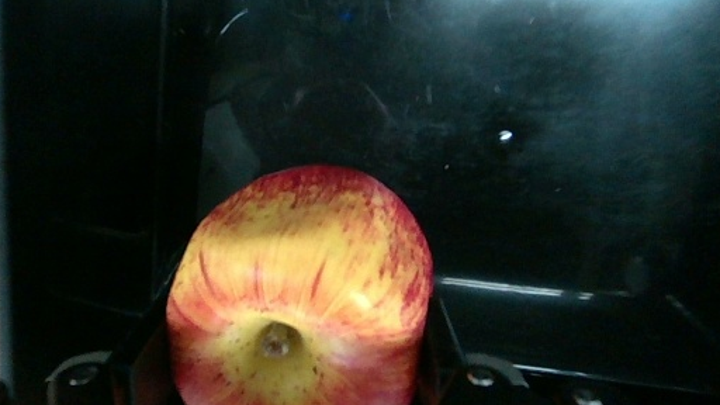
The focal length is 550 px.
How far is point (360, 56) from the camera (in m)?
0.228
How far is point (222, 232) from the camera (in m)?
0.128
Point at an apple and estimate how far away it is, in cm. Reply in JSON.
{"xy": [304, 281], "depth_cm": 11.7}
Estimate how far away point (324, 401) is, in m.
0.125
